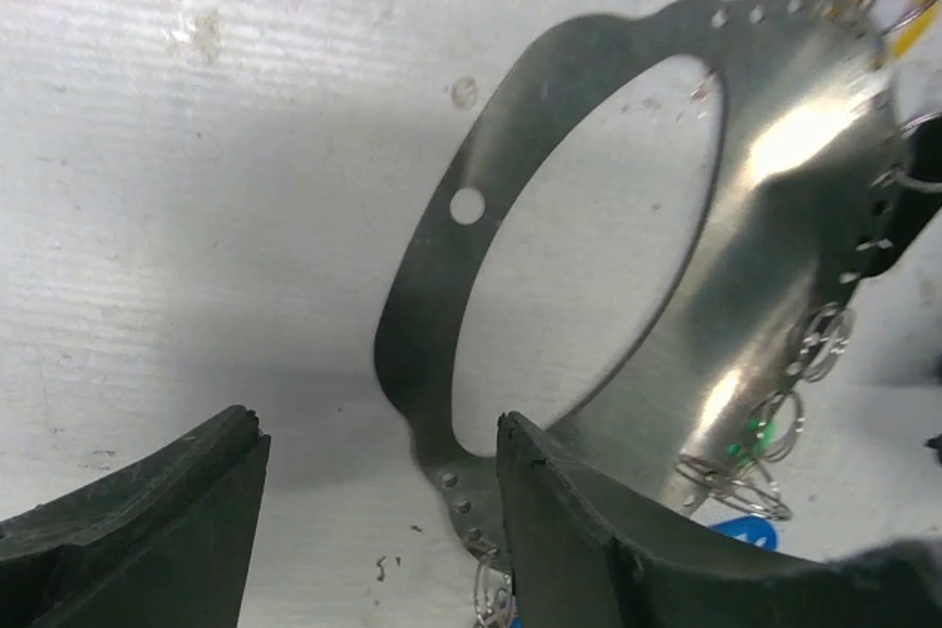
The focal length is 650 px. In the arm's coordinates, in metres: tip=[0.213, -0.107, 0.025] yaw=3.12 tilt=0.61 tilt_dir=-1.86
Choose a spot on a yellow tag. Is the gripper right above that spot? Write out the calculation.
Yellow tag: pixel (915, 29)
Spot straight below the gripper: (365, 390)
Error right in the image ≈ 0.142 m
Error up in the image ≈ 0.091 m
Image right, in the arm's axes = (cos(yaw), sin(yaw)) = (cos(3.12), sin(3.12)) = (-1.000, 0.022)
Image up, in the arm's axes = (-sin(yaw), cos(yaw)) = (-0.022, -1.000)
Move = error right * image right + error up * image up = 0.142 * (-1.000, 0.022) + 0.091 * (-0.022, -1.000) = (-0.144, -0.088) m
New position = tip + move = (0.213, -0.107) + (-0.144, -0.088) = (0.069, -0.195) m
Length of the move = sqrt((-0.144)^2 + (-0.088)^2) = 0.169 m
Lined up (within 0.02 m)? 0.169 >= 0.02, so no
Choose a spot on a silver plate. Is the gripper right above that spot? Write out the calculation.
Silver plate: pixel (789, 43)
Spot straight below the gripper: (365, 390)
Error right in the image ≈ 0.106 m
Error up in the image ≈ 0.086 m
Image right, in the arm's axes = (cos(yaw), sin(yaw)) = (cos(3.12), sin(3.12)) = (-1.000, 0.022)
Image up, in the arm's axes = (-sin(yaw), cos(yaw)) = (-0.022, -1.000)
Move = error right * image right + error up * image up = 0.106 * (-1.000, 0.022) + 0.086 * (-0.022, -1.000) = (-0.108, -0.084) m
New position = tip + move = (0.213, -0.107) + (-0.108, -0.084) = (0.105, -0.191) m
Length of the move = sqrt((-0.108)^2 + (-0.084)^2) = 0.137 m
Lined up (within 0.02 m)? 0.137 >= 0.02, so no
